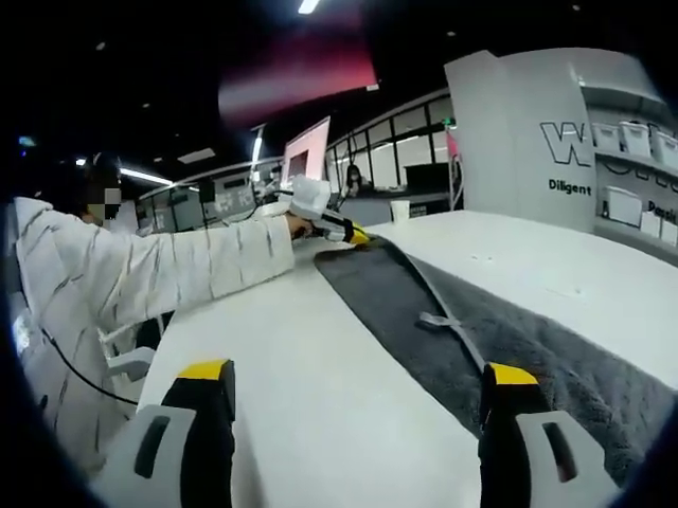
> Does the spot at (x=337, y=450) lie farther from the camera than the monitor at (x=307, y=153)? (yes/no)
no
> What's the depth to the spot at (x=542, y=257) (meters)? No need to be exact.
0.36 m
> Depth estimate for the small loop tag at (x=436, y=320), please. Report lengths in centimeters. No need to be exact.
22 cm
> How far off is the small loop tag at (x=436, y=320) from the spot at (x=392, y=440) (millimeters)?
132 mm
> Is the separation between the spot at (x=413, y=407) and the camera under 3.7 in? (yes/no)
no
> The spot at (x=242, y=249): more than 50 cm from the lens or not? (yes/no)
no
